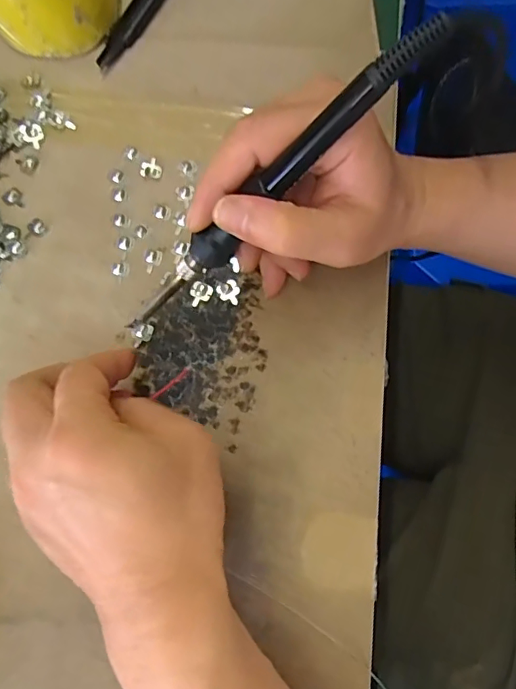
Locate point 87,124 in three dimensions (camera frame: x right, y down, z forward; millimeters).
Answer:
(-112, -143, 373)

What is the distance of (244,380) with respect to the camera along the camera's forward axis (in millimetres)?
307

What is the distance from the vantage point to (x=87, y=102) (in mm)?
378

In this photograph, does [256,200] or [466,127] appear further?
[466,127]

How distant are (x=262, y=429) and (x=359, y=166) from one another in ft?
0.484

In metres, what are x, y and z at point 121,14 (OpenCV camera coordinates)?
(-0.092, -0.226, 0.400)

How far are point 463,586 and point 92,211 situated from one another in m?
0.394

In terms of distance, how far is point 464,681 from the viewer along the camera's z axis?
36.5 cm

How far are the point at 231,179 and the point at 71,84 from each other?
0.201 m

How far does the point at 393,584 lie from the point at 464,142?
0.569m

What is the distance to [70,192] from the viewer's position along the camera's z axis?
35.8 centimetres

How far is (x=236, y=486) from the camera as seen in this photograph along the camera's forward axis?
28.6cm

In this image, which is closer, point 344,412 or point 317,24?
point 344,412

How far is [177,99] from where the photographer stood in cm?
37.5

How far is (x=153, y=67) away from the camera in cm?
38.3

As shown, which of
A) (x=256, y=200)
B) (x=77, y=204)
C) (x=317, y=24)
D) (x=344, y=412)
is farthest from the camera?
(x=317, y=24)

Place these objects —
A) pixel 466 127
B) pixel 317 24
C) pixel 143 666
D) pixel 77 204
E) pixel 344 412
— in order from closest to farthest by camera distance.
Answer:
pixel 143 666 → pixel 344 412 → pixel 77 204 → pixel 317 24 → pixel 466 127

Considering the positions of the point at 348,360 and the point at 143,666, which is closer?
the point at 143,666

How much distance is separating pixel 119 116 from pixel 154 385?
0.618 feet

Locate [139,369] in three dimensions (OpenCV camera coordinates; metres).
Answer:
(-0.069, 0.017, 0.312)

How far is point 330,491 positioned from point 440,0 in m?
1.071

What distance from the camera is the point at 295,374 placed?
30.7cm

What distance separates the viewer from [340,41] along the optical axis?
1.262 ft
